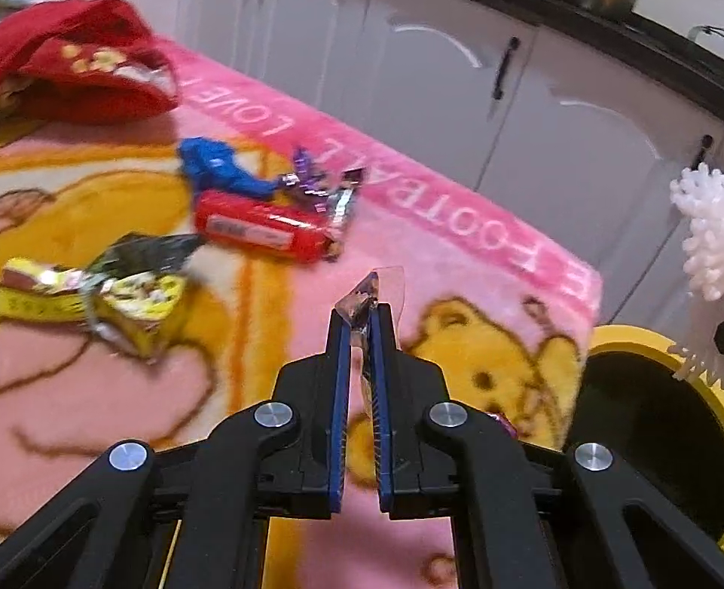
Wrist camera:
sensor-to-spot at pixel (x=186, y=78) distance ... 19.6 in
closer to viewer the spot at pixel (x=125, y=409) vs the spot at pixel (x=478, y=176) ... The spot at pixel (x=125, y=409)
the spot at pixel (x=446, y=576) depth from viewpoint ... 7.6 in
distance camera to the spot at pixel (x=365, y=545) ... 7.8 in
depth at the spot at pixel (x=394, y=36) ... 34.7 in
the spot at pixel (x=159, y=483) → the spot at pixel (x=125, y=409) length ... 6.8 in
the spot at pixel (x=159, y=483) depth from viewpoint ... 2.7 in
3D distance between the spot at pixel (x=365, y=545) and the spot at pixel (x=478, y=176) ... 33.3 in
